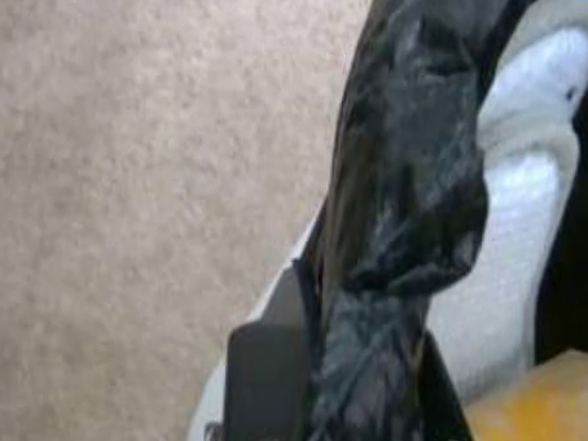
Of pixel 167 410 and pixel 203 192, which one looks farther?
pixel 203 192

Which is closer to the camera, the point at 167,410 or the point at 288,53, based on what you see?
the point at 167,410

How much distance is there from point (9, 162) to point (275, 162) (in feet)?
0.72

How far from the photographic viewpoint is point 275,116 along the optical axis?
60.0 centimetres

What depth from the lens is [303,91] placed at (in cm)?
62.5

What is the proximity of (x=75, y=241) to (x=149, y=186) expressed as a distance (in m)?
0.07

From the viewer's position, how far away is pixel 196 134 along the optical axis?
1.848ft

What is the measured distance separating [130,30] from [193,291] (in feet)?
0.71

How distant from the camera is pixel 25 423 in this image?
407mm

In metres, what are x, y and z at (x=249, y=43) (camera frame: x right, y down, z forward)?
(-0.045, -0.128, 0.635)

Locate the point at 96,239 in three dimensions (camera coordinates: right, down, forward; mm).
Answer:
(-153, 11, 487)

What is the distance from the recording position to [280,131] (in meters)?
0.59

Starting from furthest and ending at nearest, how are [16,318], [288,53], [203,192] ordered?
[288,53] → [203,192] → [16,318]

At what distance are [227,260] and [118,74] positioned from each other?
168 millimetres

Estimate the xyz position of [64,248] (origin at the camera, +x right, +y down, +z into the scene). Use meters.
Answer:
(-0.175, 0.016, 0.475)

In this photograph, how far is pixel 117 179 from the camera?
0.52m

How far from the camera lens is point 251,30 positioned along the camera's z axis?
64.5 centimetres

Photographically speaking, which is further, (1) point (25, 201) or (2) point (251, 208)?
(2) point (251, 208)

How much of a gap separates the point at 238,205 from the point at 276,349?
0.42m

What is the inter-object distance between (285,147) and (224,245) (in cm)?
10.5

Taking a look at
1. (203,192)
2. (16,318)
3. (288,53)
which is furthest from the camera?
(288,53)

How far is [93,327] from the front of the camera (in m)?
0.45

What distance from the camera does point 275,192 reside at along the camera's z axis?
55.9cm
